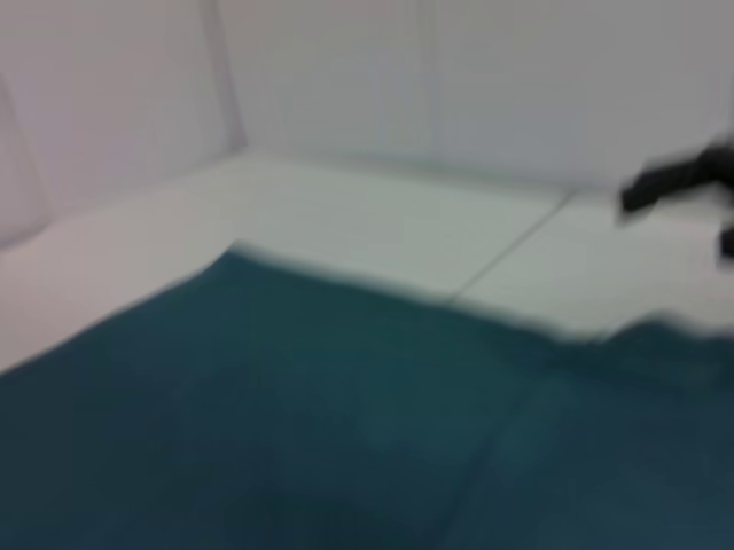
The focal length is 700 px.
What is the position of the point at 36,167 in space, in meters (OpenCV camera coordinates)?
(-0.427, -0.148, 0.933)

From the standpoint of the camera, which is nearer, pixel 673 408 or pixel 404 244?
pixel 673 408

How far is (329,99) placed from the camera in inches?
42.66

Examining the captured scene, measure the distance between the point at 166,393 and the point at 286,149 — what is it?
26.86 inches

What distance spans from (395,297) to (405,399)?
0.167m

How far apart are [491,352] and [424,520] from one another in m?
0.196

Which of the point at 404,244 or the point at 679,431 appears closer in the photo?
the point at 679,431

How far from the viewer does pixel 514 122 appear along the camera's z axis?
36.39 inches

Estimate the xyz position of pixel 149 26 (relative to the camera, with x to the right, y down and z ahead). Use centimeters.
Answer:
(-30.7, -37.1, 103.4)

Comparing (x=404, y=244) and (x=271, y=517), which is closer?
(x=271, y=517)

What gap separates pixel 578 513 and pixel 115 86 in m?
0.860

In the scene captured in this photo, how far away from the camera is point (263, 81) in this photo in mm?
1141

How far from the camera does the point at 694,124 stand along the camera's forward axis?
0.794 m

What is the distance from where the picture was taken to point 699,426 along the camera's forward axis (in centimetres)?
48.8

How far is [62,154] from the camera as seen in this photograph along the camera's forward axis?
3.144 feet

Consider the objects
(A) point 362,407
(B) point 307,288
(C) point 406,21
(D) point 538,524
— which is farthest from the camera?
(C) point 406,21

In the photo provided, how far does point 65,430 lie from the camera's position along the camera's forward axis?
0.542 meters

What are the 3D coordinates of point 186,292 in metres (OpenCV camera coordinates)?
(-0.183, 0.014, 0.741)

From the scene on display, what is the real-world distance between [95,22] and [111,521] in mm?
747

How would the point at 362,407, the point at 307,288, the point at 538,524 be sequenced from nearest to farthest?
the point at 538,524
the point at 362,407
the point at 307,288

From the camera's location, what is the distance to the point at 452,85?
0.954 m

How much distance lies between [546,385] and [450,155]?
0.530m

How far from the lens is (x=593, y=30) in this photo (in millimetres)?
817
